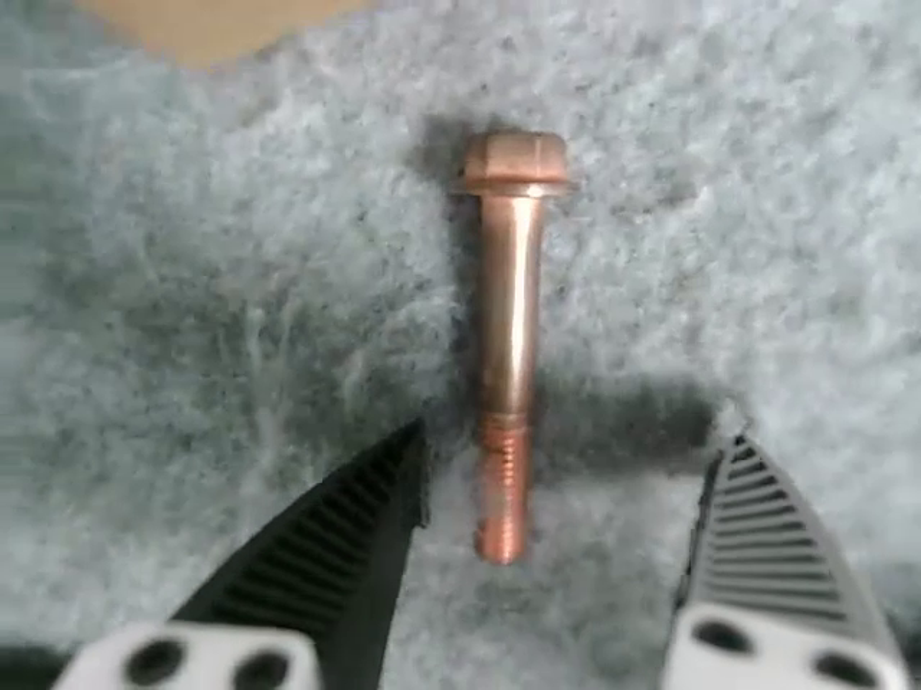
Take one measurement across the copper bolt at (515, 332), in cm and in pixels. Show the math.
True span ≈ 7.0 cm
Endpoints: (515, 131), (515, 558)
Apparent span = 558 − 131 = 427 px
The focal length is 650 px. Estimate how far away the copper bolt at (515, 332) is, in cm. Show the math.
Depth = focal length × true span ÷ apparent span = 650 × 7.0 ÷ 427 = 10.7 cm
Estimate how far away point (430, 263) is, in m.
0.109
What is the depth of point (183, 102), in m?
0.104
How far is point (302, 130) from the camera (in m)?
0.105
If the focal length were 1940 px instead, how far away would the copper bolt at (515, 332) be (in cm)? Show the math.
Depth = focal length × true span ÷ apparent span = 1940 × 7.0 ÷ 427 = 31.8 cm
